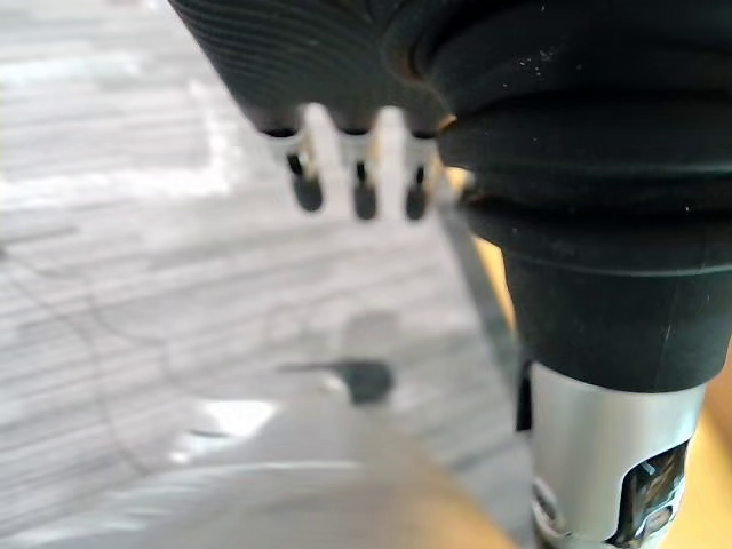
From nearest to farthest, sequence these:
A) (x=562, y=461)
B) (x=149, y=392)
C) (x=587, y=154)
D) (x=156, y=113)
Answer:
(x=587, y=154)
(x=562, y=461)
(x=149, y=392)
(x=156, y=113)

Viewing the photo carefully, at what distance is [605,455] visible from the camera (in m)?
0.060

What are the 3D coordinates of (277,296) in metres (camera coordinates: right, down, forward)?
(-0.152, 0.017, 0.528)

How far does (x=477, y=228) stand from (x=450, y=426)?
1.651 feet

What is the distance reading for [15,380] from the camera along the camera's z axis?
16.95 inches

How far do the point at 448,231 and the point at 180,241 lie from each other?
0.448 m

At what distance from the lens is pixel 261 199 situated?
0.580 m

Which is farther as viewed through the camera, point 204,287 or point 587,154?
point 204,287

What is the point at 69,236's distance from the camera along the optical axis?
1.645ft

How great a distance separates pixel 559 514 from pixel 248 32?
0.375ft

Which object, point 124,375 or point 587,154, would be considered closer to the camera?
point 587,154

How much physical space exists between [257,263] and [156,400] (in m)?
0.229

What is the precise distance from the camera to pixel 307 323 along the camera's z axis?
1.713 feet

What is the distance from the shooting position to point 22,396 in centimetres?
42.7

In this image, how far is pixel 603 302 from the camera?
0.051m

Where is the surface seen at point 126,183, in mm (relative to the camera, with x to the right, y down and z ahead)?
(-395, -161, 546)

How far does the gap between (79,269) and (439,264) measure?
0.545 m

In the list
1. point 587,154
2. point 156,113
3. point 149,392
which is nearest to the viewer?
point 587,154

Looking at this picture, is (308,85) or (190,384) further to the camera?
(190,384)

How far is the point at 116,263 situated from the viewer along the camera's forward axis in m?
0.502

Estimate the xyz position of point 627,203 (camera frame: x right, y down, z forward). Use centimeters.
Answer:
(3.3, -1.1, 4.5)

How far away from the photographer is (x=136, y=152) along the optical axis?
22.32 inches
